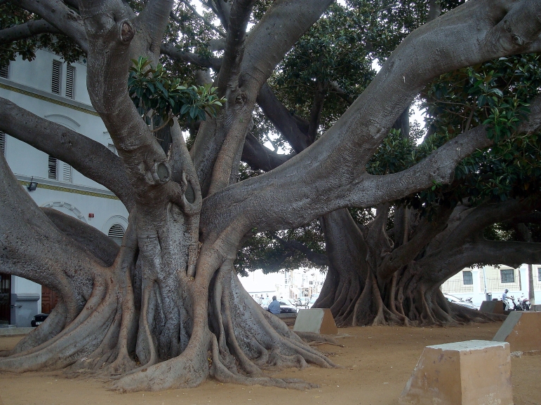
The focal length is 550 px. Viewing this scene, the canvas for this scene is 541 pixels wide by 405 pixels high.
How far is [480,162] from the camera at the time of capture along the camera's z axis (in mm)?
9357

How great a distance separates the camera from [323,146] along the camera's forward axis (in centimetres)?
714

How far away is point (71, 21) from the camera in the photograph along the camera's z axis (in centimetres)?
793

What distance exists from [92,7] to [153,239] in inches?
135

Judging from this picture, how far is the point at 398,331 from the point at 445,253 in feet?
9.45

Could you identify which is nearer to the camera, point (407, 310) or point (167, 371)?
point (167, 371)

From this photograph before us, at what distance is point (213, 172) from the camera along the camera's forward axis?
8.36m

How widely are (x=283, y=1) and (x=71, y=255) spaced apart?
16.9ft

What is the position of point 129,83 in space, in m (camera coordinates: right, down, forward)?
(-1.43, -1.20, 5.56)

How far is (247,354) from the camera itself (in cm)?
699

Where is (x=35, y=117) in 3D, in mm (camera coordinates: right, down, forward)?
(-3257, -1181, 7599)

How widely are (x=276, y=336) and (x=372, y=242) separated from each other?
6610 millimetres

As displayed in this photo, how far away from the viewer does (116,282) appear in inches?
283

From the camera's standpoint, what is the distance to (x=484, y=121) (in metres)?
6.38

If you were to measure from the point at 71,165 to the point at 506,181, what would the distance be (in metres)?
6.92

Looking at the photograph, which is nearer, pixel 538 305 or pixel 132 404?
pixel 132 404

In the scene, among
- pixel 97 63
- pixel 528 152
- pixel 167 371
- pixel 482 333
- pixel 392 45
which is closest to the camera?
pixel 97 63

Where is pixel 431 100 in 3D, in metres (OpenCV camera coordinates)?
(2.45, -1.56, 8.40)

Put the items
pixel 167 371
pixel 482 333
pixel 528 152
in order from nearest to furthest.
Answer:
pixel 167 371 < pixel 528 152 < pixel 482 333

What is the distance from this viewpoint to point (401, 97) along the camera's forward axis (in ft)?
21.5

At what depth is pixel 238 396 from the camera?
522 centimetres

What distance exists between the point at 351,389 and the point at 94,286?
3574mm

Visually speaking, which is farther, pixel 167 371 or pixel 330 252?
pixel 330 252
